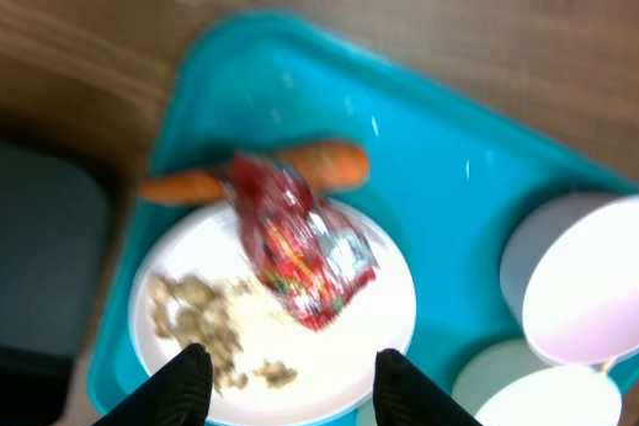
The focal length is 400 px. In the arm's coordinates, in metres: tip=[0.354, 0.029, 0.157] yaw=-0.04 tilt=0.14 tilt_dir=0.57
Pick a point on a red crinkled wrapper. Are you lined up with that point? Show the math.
Red crinkled wrapper: pixel (299, 240)
Going straight down, the gripper lands at: (268, 217)
Gap right in the image ≈ 0.016 m
Gap up in the image ≈ -0.012 m
Image right, in the arm's axes = (cos(yaw), sin(yaw)) = (cos(-0.04), sin(-0.04)) = (0.999, -0.040)
Image up, in the arm's axes = (-sin(yaw), cos(yaw)) = (0.040, 0.999)
Move = gap right × image right + gap up × image up = 0.016 × (0.999, -0.040) + (-0.012) × (0.040, 0.999) = (0.016, -0.013) m
Target = tip + move = (0.354, 0.029) + (0.016, -0.013) = (0.370, 0.016) m
Length of the move = √(0.016² + (-0.013)²) = 0.021 m
Lined up (within 0.02 m)? 0.021 ≥ 0.02, so no
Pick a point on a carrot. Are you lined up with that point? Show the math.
Carrot: pixel (329, 159)
Going straight down, the gripper lands at: (268, 217)
Gap right in the image ≈ 0.035 m
Gap up in the image ≈ 0.019 m
Image right, in the arm's axes = (cos(yaw), sin(yaw)) = (cos(-0.04), sin(-0.04)) = (0.999, -0.040)
Image up, in the arm's axes = (-sin(yaw), cos(yaw)) = (0.040, 0.999)
Move = gap right × image right + gap up × image up = 0.035 × (0.999, -0.040) + 0.019 × (0.040, 0.999) = (0.036, 0.018) m
Target = tip + move = (0.354, 0.029) + (0.036, 0.018) = (0.390, 0.047) m
Length of the move = √(0.036² + 0.018²) = 0.040 m
Lined up (within 0.02 m)? 0.040 ≥ 0.02, so no
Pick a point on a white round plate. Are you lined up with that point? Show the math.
White round plate: pixel (389, 314)
Going straight down, the gripper lands at: (268, 217)
Gap right in the image ≈ 0.087 m
Gap up in the image ≈ -0.095 m
Image right, in the arm's axes = (cos(yaw), sin(yaw)) = (cos(-0.04), sin(-0.04)) = (0.999, -0.040)
Image up, in the arm's axes = (-sin(yaw), cos(yaw)) = (0.040, 0.999)
Move = gap right × image right + gap up × image up = 0.087 × (0.999, -0.040) + (-0.095) × (0.040, 0.999) = (0.083, -0.098) m
Target = tip + move = (0.354, 0.029) + (0.083, -0.098) = (0.437, -0.069) m
Length of the move = √(0.083² + (-0.098)²) = 0.128 m
Lined up (within 0.02 m)? 0.128 ≥ 0.02, so no
